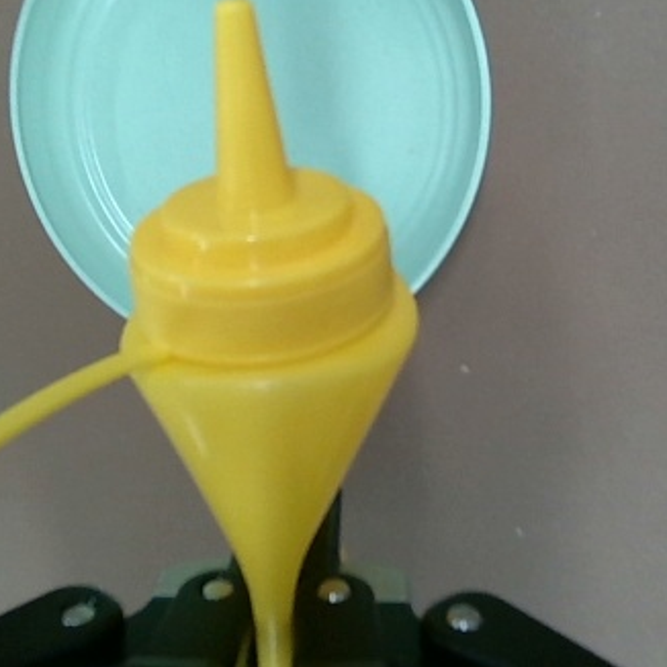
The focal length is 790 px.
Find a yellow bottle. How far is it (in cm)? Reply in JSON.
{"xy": [273, 297], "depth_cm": 10.9}
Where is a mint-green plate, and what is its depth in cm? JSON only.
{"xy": [377, 62], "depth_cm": 31.2}
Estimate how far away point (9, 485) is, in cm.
39.8
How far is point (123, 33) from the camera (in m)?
0.34
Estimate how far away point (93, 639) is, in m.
0.10
